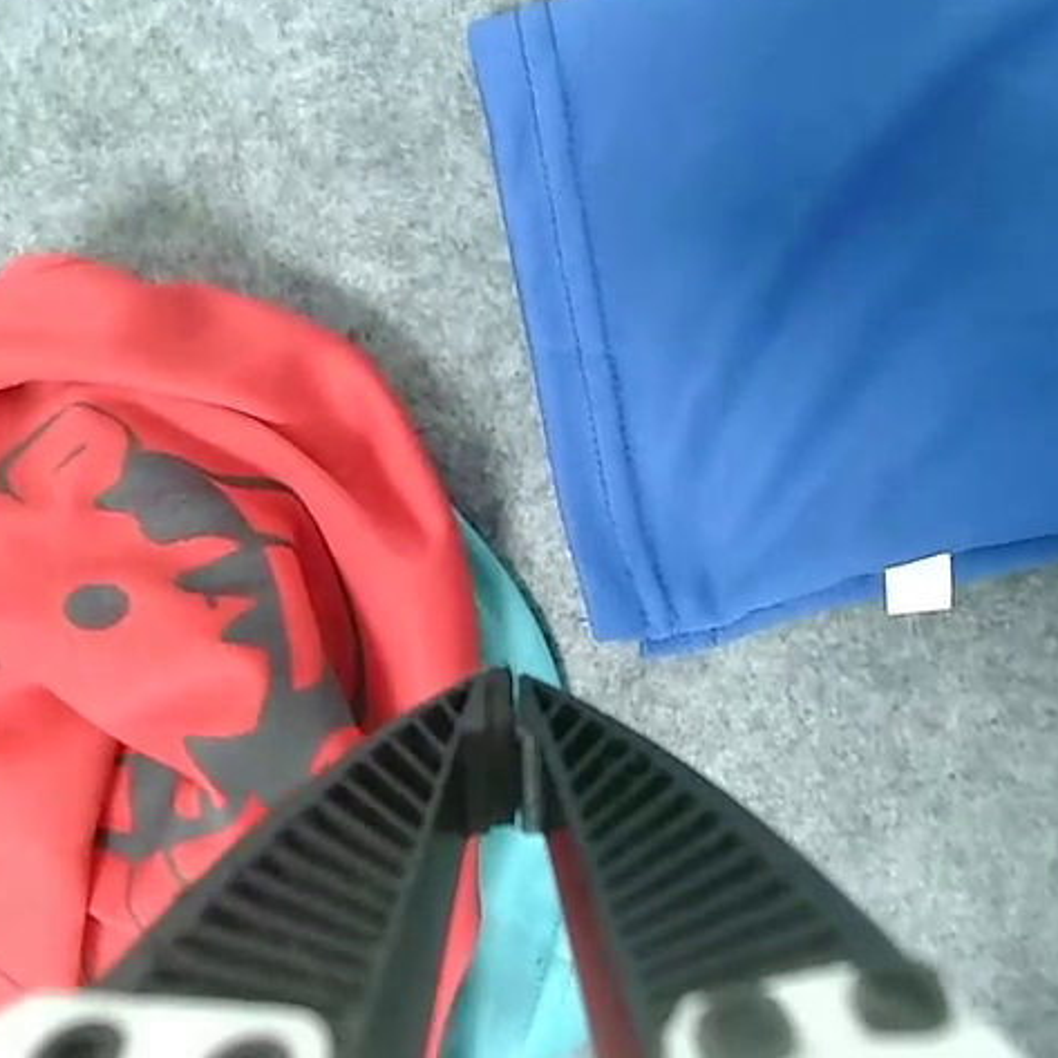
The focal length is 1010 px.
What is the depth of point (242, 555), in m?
0.200
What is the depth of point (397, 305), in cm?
24.2
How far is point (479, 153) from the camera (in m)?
0.237
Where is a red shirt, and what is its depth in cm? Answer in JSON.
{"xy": [110, 569], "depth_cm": 18.9}
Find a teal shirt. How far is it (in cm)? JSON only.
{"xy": [511, 631], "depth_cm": 24.1}
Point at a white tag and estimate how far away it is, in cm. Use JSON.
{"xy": [915, 587], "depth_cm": 23.4}
